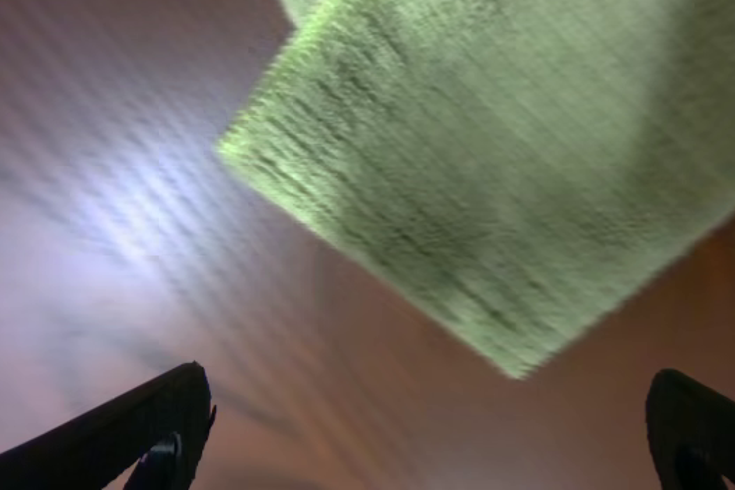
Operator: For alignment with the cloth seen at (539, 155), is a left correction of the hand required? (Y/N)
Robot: N
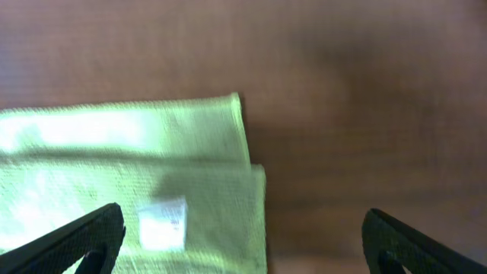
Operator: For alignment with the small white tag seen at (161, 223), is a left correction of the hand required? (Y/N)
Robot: Y
